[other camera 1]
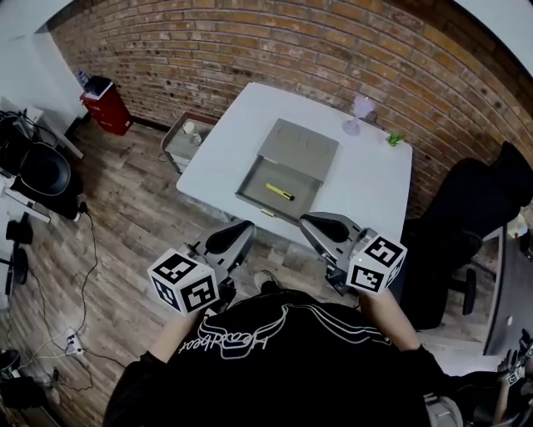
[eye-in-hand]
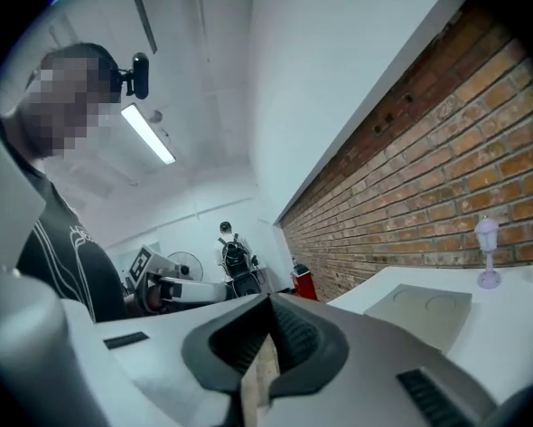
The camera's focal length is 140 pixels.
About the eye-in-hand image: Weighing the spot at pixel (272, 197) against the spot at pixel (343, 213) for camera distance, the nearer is the spot at pixel (343, 213).
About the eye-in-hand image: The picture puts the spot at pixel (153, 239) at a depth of 233 centimeters.
